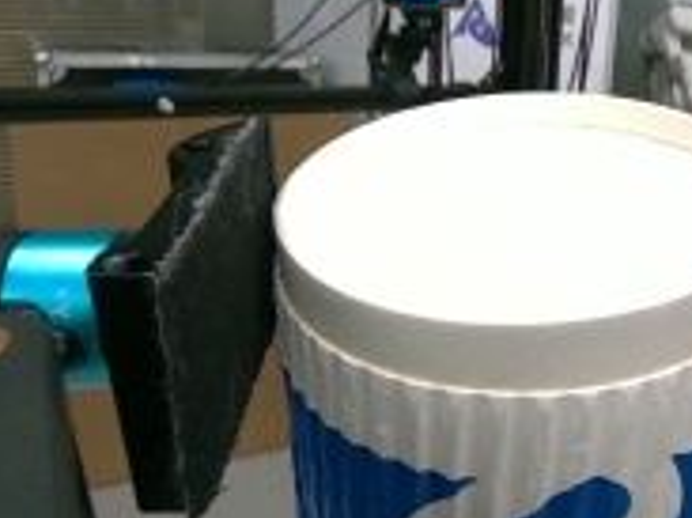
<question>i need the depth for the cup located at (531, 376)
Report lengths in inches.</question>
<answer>3.0</answer>
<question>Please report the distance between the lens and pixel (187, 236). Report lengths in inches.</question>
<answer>3.2</answer>
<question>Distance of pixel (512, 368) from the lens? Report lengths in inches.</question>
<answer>3.0</answer>
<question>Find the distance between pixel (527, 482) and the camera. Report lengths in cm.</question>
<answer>7.9</answer>
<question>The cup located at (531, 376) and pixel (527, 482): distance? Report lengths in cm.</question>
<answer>1.1</answer>
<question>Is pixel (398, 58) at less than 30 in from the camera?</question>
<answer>Nope.</answer>
